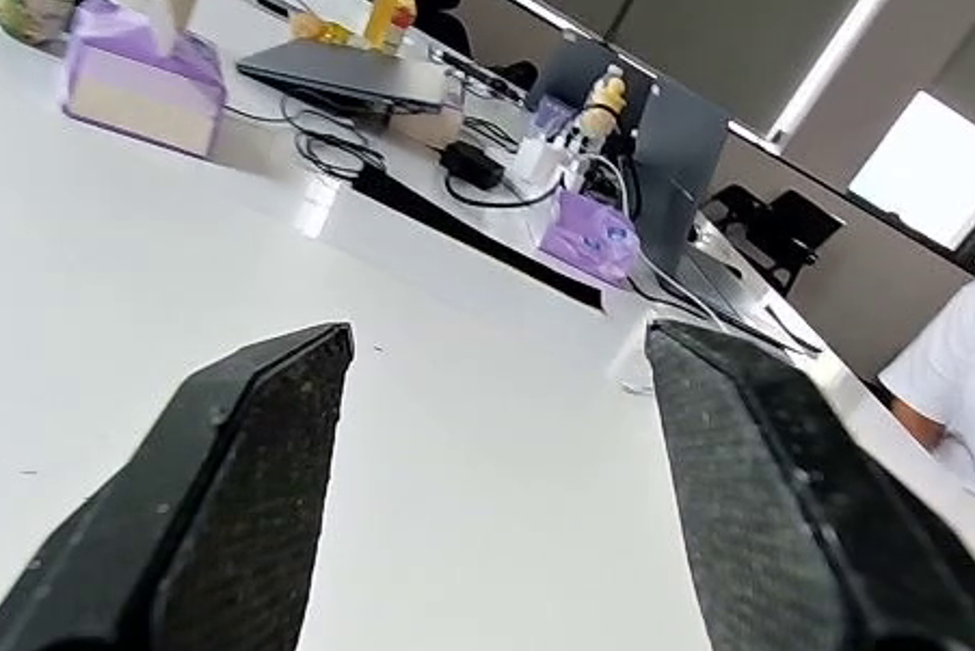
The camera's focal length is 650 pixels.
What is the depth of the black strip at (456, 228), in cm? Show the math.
True size: about 28.8 cm
Edge pixels: (359, 175), (602, 307)
Size in the image = sqrt((602 - 359)^2 + (307 - 175)^2) = 277 px
Distance = focal length * true size / size in the image = 650 * 28.8 / 277 = 67.6 cm
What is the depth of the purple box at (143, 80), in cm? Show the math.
True size: about 7.2 cm
Edge pixels: (127, 132), (157, 37)
Size in the image = sqrt((157 - 127)^2 + (132 - 37)^2) = 100 px
Distance = focal length * true size / size in the image = 650 * 7.2 / 100 = 46.8 cm
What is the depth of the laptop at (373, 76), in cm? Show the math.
True size: about 25.0 cm
Edge pixels: (246, 57), (445, 88)
Size in the image = sqrt((445 - 246)^2 + (88 - 57)^2) = 201 px
Distance = focal length * true size / size in the image = 650 * 25.0 / 201 = 80.8 cm
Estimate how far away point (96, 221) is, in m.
0.376
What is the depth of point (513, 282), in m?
0.638
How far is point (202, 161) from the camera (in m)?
0.513
